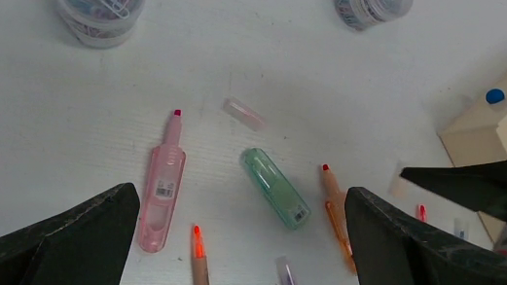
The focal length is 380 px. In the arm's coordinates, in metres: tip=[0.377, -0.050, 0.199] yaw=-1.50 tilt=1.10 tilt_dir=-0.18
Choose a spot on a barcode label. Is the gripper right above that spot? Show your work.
Barcode label: pixel (164, 191)
Going straight down, the gripper lands at: (152, 202)
Error right in the picture ≈ 0.009 m
Error up in the picture ≈ 0.009 m
Picture right, in the arm's axes = (cos(yaw), sin(yaw)) = (cos(-1.50), sin(-1.50)) = (0.071, -0.997)
Picture up, in the arm's axes = (-sin(yaw), cos(yaw)) = (0.997, 0.071)
Move = error right × picture right + error up × picture up = 0.009 × (0.071, -0.997) + 0.009 × (0.997, 0.071) = (0.010, -0.008) m
New position = tip + move = (0.377, -0.050) + (0.010, -0.008) = (0.387, -0.058) m
Distance to move = √(0.010² + (-0.008)²) = 0.013 m
Lined up (within 0.02 m)? 0.013 < 0.02, so yes
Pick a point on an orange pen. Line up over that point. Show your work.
Orange pen: pixel (335, 201)
Going straight down, the gripper lands at: (152, 202)
Error right in the picture ≈ 0.177 m
Error up in the picture ≈ 0.004 m
Picture right, in the arm's axes = (cos(yaw), sin(yaw)) = (cos(-1.50), sin(-1.50)) = (0.071, -0.997)
Picture up, in the arm's axes = (-sin(yaw), cos(yaw)) = (0.997, 0.071)
Move = error right × picture right + error up × picture up = 0.177 × (0.071, -0.997) + 0.004 × (0.997, 0.071) = (0.017, -0.176) m
New position = tip + move = (0.377, -0.050) + (0.017, -0.176) = (0.394, -0.226) m
Distance to move = √(0.017² + (-0.176)²) = 0.177 m
Lined up before moving (within 0.02 m)? 0.177 ≥ 0.02, so no
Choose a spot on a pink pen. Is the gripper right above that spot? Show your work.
Pink pen: pixel (168, 157)
Going straight down, the gripper lands at: (152, 202)
Error right in the picture ≈ 0.011 m
Error up in the picture ≈ 0.036 m
Picture right, in the arm's axes = (cos(yaw), sin(yaw)) = (cos(-1.50), sin(-1.50)) = (0.071, -0.997)
Picture up, in the arm's axes = (-sin(yaw), cos(yaw)) = (0.997, 0.071)
Move = error right × picture right + error up × picture up = 0.011 × (0.071, -0.997) + 0.036 × (0.997, 0.071) = (0.037, -0.008) m
New position = tip + move = (0.377, -0.050) + (0.037, -0.008) = (0.414, -0.058) m
Distance to move = √(0.037² + (-0.008)²) = 0.038 m
Lined up (within 0.02 m)? 0.038 ≥ 0.02, so no
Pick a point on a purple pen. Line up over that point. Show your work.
Purple pen: pixel (287, 279)
Going straight down, the gripper lands at: (152, 202)
Error right in the picture ≈ 0.128 m
Error up in the picture ≈ -0.069 m
Picture right, in the arm's axes = (cos(yaw), sin(yaw)) = (cos(-1.50), sin(-1.50)) = (0.071, -0.997)
Picture up, in the arm's axes = (-sin(yaw), cos(yaw)) = (0.997, 0.071)
Move = error right × picture right + error up × picture up = 0.128 × (0.071, -0.997) + (-0.069) × (0.997, 0.071) = (-0.060, -0.133) m
New position = tip + move = (0.377, -0.050) + (-0.060, -0.133) = (0.317, -0.183) m
Distance to move = √((-0.060)² + (-0.133)²) = 0.146 m
Lined up before moving (within 0.02 m)? 0.146 ≥ 0.02, so no
